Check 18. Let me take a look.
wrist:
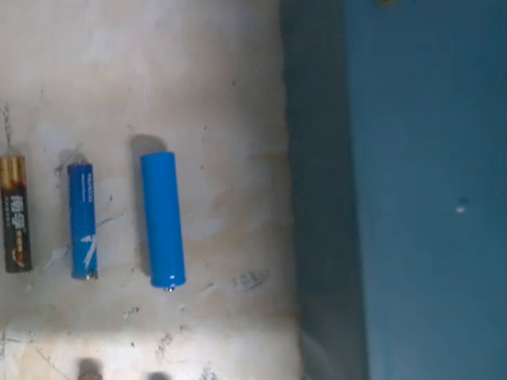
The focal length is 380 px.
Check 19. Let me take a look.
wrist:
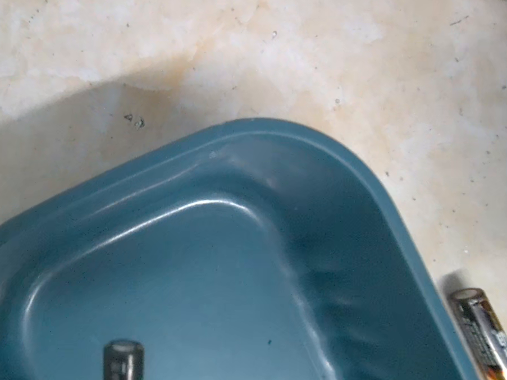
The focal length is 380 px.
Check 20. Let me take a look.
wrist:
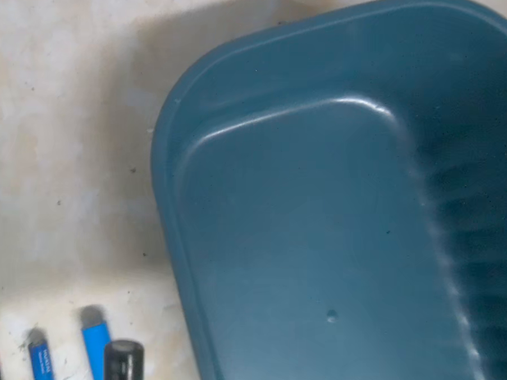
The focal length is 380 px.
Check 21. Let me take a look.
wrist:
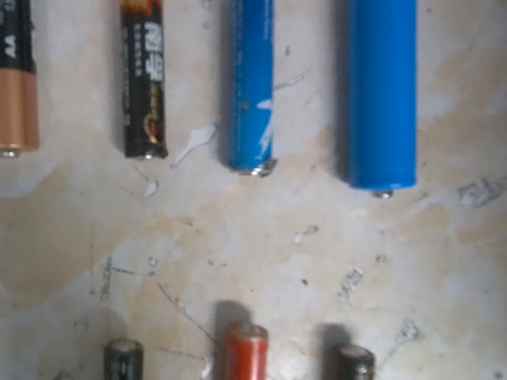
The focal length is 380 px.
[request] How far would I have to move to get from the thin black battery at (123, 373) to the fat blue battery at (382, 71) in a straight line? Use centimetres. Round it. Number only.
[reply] 9
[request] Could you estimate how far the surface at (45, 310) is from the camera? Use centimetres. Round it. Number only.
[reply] 8
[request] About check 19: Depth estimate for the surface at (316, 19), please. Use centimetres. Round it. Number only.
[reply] 23
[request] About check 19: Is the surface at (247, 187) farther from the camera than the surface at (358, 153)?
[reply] No.
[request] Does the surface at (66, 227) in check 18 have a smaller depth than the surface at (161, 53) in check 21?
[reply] No.
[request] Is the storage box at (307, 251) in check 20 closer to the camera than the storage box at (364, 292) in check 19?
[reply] No.
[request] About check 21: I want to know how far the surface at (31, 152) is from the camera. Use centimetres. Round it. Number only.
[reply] 8
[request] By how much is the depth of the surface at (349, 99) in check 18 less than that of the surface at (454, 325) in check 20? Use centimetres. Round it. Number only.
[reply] 13
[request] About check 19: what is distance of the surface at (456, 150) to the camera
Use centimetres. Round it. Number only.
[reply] 25
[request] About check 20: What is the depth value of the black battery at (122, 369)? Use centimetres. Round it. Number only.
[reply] 8
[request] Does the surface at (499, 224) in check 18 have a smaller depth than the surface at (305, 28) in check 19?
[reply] Yes.
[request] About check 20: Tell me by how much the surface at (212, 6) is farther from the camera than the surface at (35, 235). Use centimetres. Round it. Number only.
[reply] 5
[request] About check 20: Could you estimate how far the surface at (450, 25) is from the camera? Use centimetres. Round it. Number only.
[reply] 20
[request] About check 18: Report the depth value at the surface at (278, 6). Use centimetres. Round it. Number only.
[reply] 17
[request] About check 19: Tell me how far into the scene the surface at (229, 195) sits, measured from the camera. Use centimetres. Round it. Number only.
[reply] 19
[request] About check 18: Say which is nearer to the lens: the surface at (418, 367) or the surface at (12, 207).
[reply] surface at (12, 207)
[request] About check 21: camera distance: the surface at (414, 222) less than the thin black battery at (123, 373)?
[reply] No.
